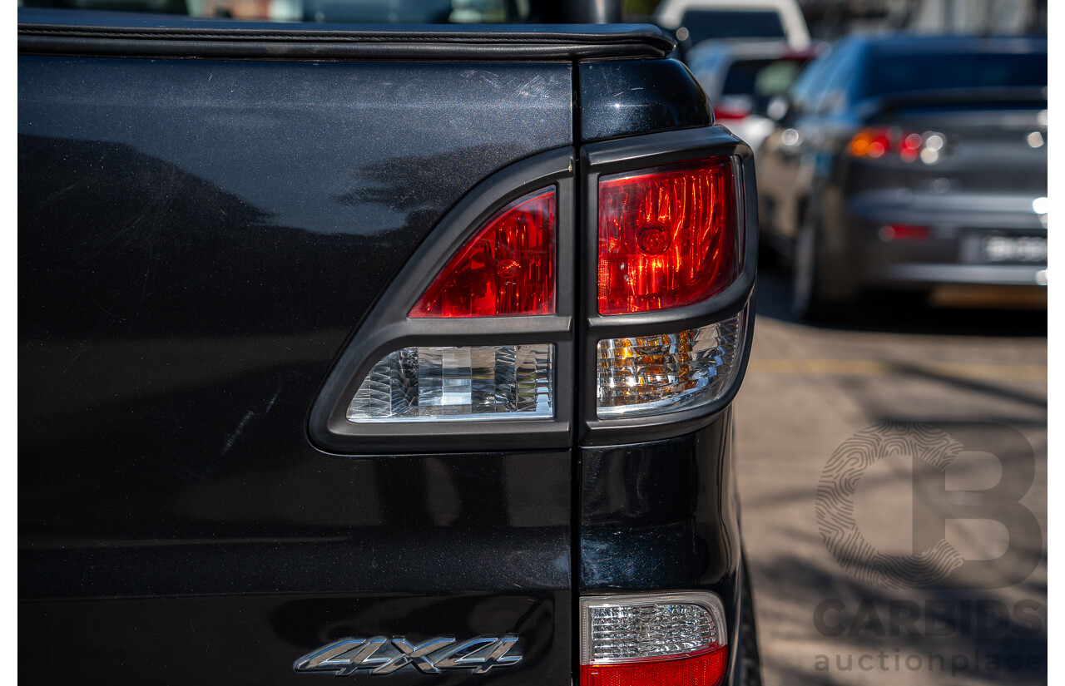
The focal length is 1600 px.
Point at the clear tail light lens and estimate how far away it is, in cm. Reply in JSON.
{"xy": [458, 384], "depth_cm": 126.4}
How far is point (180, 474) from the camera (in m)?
1.256
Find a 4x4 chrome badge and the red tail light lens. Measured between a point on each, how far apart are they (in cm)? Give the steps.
4x4 chrome badge: at (411, 655), depth ≈ 127.5 cm
Red tail light lens: at (666, 236), depth ≈ 128.4 cm
Gap in the image plane ≈ 39.1 cm
Depth gap = 128.4 − 127.5 = 0.9 cm
Straight-line distance = √(gap in the image plane² + depth gap²) = √(39.1² + 0.9²) = 39.1 cm
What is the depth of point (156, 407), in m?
1.249
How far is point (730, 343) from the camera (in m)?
1.323
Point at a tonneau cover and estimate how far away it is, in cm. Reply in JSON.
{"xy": [333, 41], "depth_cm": 126.6}
